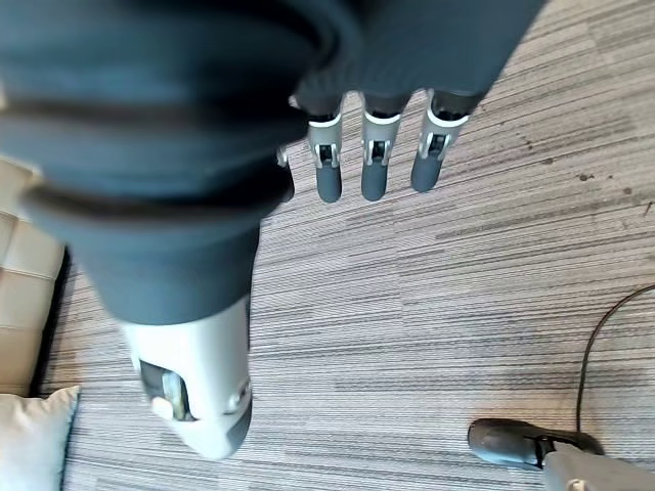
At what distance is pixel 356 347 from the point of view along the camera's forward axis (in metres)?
0.669

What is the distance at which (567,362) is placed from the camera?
1.681 feet

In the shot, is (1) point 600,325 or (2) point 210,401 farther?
(1) point 600,325

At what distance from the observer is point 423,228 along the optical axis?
2.183 feet

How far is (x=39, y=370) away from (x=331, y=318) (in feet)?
3.831

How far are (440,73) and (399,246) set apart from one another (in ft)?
2.072

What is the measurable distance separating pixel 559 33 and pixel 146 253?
90.2 cm

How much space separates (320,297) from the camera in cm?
73.5

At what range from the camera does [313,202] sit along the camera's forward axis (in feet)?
2.665

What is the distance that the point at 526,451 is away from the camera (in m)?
0.486

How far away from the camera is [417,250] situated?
661mm

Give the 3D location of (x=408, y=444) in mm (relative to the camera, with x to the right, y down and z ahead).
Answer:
(172, 331, 586)

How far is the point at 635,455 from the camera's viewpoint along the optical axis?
44.8 centimetres

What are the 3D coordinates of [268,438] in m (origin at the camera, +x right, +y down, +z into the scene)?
(-0.097, 0.388, 0.708)

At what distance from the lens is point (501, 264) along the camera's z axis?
58.5cm

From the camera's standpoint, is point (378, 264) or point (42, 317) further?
point (42, 317)

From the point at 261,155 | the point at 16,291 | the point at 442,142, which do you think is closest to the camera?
the point at 261,155

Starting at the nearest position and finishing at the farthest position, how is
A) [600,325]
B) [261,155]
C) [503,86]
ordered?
[261,155], [600,325], [503,86]

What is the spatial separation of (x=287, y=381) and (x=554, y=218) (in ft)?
1.991

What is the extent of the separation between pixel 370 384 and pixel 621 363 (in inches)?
15.40

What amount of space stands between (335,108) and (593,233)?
623mm

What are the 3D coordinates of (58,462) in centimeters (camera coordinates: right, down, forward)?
(-76.4, 60.9, 96.5)

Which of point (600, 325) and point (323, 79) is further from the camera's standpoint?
point (600, 325)
